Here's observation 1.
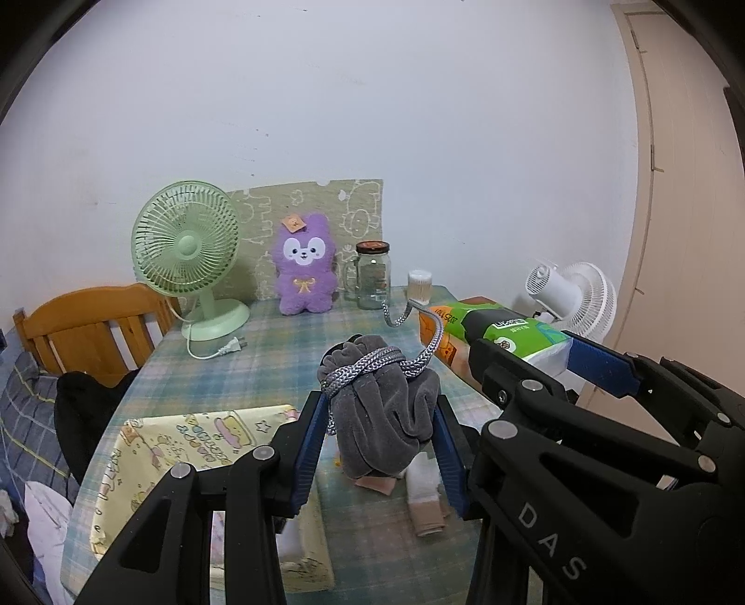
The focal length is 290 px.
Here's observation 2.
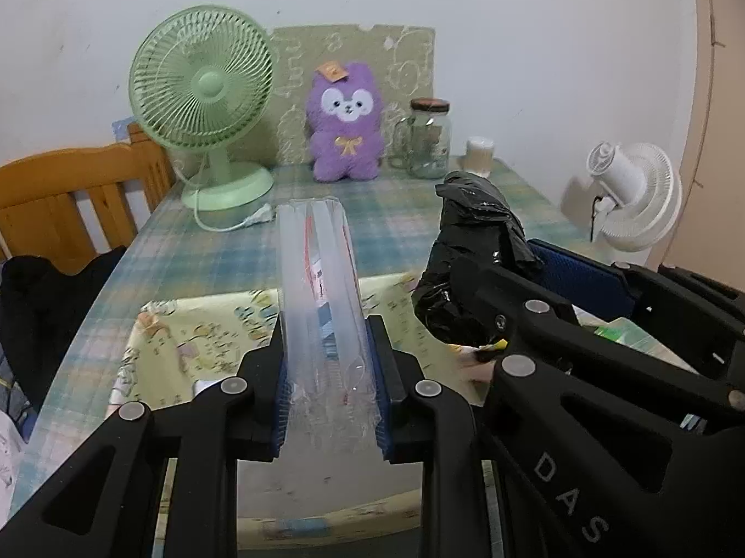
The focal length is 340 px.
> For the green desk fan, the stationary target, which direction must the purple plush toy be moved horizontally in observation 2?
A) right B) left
B)
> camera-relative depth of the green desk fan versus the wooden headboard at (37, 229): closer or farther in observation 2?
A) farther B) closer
B)
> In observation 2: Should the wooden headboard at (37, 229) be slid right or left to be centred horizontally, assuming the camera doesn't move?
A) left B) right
B)
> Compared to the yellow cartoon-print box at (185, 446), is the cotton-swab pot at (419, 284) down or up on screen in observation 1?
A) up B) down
A)
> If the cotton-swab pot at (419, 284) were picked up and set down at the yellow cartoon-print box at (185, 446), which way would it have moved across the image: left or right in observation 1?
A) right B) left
B)
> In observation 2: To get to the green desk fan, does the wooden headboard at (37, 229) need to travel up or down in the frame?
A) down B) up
B)
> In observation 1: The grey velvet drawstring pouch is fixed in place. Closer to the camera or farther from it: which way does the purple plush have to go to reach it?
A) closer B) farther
A)
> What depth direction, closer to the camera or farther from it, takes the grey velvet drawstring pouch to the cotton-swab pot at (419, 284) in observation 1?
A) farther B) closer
A)
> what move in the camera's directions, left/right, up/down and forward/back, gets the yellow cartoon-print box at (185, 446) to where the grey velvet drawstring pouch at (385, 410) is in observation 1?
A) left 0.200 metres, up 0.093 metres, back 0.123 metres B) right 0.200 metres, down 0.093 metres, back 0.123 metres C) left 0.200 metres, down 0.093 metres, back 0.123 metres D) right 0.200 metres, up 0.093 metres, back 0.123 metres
D)
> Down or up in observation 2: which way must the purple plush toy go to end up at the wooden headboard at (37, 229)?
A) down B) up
A)
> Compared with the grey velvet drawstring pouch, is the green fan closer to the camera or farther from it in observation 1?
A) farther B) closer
A)
